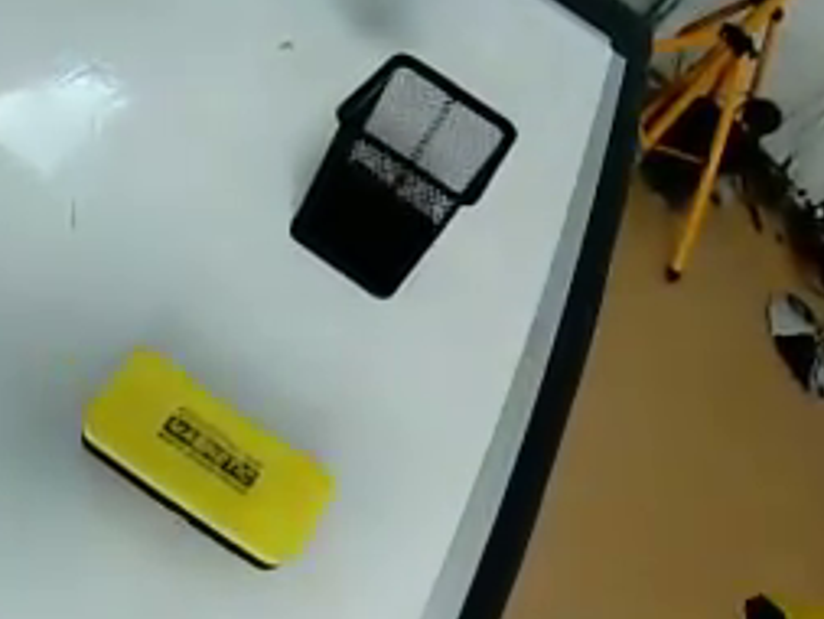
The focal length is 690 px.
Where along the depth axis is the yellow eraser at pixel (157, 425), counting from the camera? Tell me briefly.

From the viewpoint of this photo, the yellow eraser at pixel (157, 425) is 28.2 cm away.

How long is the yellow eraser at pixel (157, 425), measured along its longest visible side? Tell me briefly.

The longest visible dimension of the yellow eraser at pixel (157, 425) is 10.8 cm.

